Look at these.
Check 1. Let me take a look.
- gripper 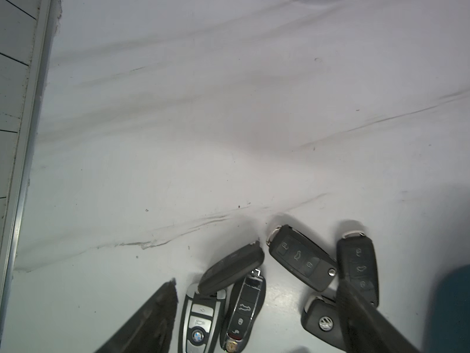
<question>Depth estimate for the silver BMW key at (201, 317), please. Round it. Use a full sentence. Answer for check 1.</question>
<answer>The scene depth at the silver BMW key at (201, 317) is 0.19 m.</answer>
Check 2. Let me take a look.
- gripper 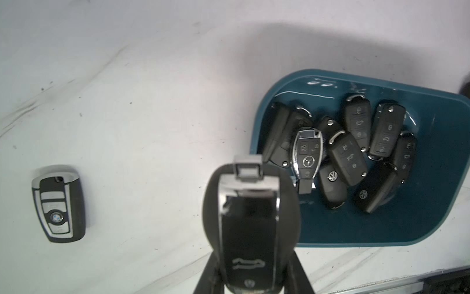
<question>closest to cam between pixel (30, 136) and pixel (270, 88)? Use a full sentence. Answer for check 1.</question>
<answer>Pixel (30, 136) and pixel (270, 88) differ in depth, and the closer of them is pixel (270, 88).</answer>
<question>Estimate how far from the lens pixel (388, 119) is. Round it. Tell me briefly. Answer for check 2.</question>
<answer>The scene depth at pixel (388, 119) is 0.22 m.</answer>
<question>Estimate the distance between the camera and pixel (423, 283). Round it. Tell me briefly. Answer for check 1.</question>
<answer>The camera sees pixel (423, 283) at a depth of 0.18 m.</answer>
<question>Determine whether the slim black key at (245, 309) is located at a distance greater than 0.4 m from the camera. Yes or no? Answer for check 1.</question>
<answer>no</answer>
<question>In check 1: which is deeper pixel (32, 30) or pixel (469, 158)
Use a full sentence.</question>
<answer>Seen from the camera, of pixel (32, 30) and pixel (469, 158) the further one is pixel (32, 30).</answer>
